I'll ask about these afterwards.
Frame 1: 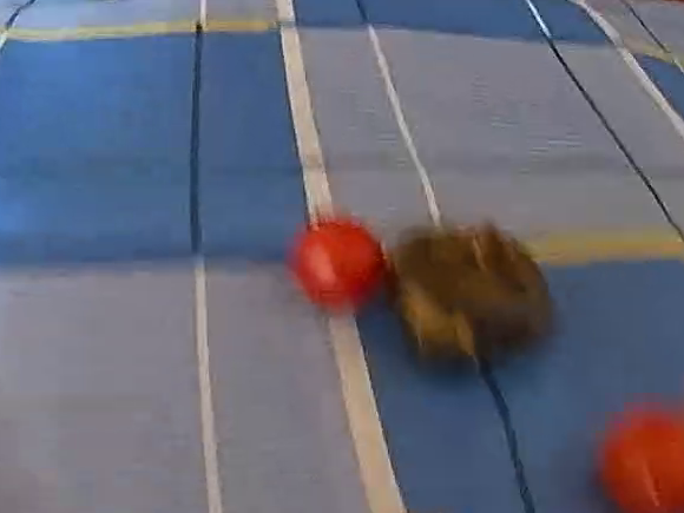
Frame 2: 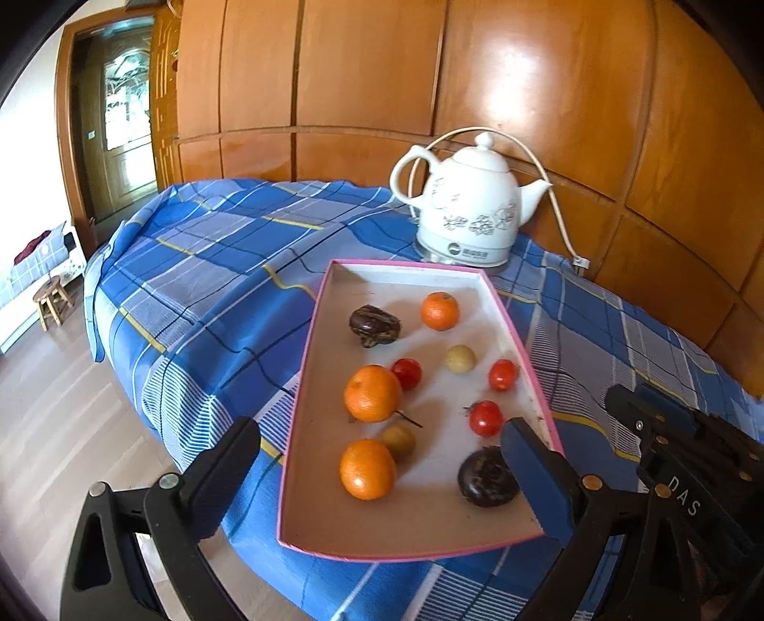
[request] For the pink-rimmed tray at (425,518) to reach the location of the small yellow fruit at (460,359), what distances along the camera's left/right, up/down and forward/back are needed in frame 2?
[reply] Right by 3.9 cm; up by 9.8 cm; forward by 8.4 cm
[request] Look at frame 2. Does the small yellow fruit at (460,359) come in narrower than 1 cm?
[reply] No
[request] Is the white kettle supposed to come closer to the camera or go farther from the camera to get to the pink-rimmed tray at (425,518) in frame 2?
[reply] Closer
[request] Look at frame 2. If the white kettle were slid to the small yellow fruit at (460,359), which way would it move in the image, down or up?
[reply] Down
